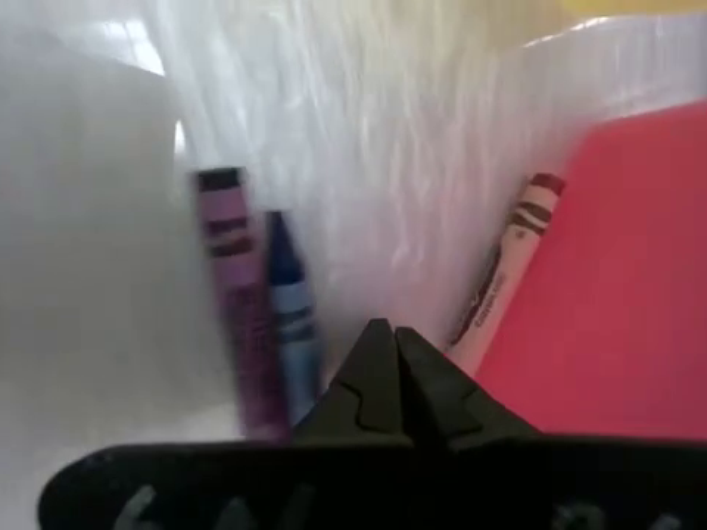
Please give distance of the purple crayon at column 233, row 296 from the blue crayon at column 289, row 301. -> The vector from the purple crayon at column 233, row 296 to the blue crayon at column 289, row 301 has a length of 12 mm.
Which is nearer in depth, the spot at column 327, row 184 or the pink-red crayon at column 505, row 265? -> Between the spot at column 327, row 184 and the pink-red crayon at column 505, row 265, the one more in the foreground is the spot at column 327, row 184.
Verify: the blue crayon at column 289, row 301 has smaller depth from the camera than the spot at column 5, row 240. -> No.
